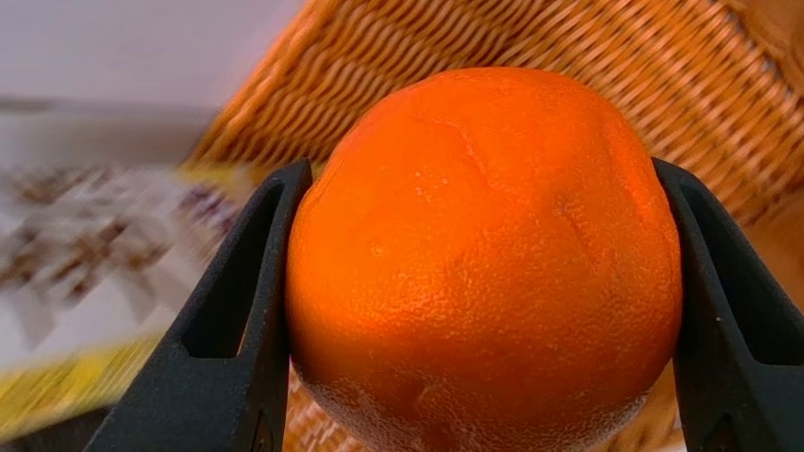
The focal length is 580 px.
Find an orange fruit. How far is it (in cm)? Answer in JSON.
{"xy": [485, 279], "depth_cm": 7.7}
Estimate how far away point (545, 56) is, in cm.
25.2
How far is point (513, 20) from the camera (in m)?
0.25
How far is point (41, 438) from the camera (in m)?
0.40
